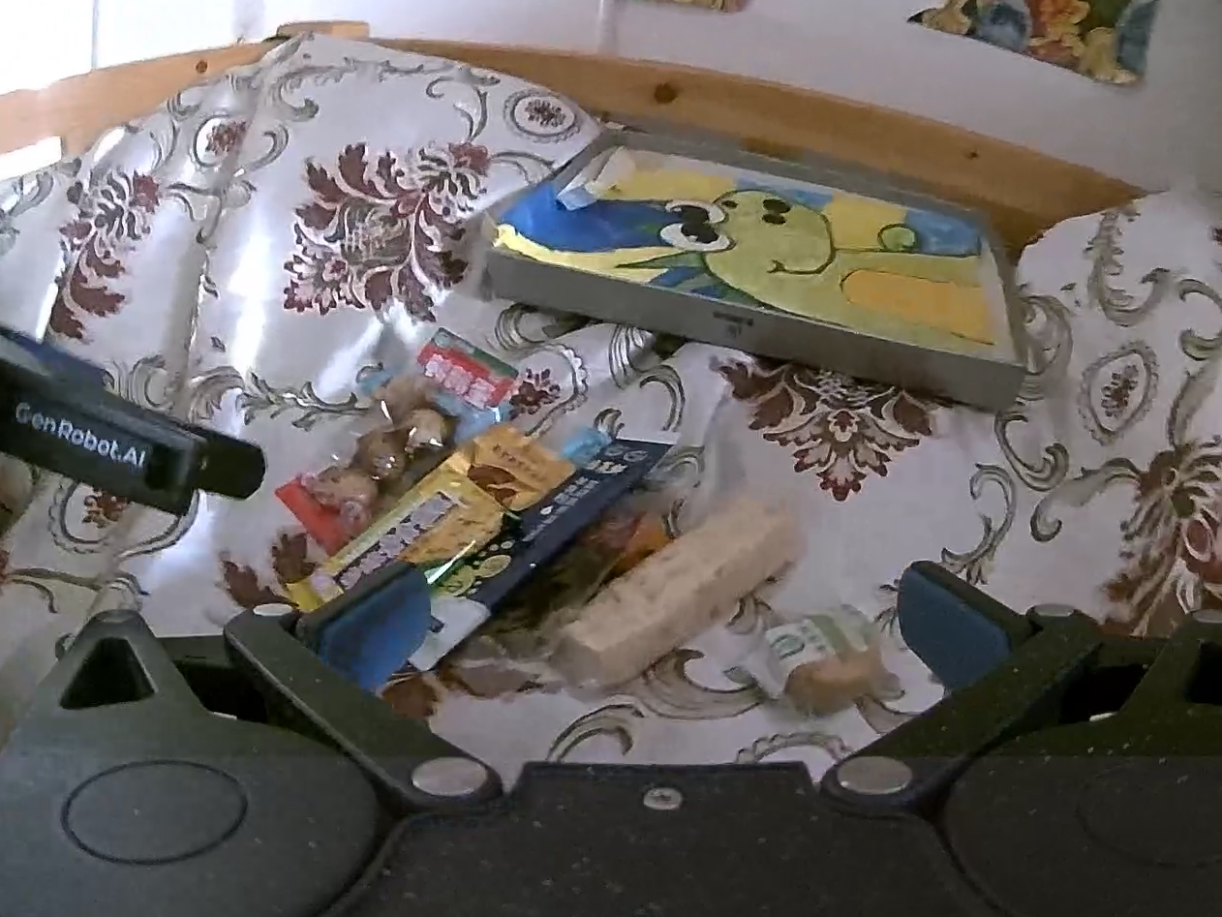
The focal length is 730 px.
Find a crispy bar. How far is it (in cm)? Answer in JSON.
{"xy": [684, 597], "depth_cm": 30.6}
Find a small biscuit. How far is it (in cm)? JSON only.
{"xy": [825, 656], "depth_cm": 27.8}
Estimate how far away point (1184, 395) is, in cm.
32.6
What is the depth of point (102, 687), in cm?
6.2
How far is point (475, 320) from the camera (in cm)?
49.2
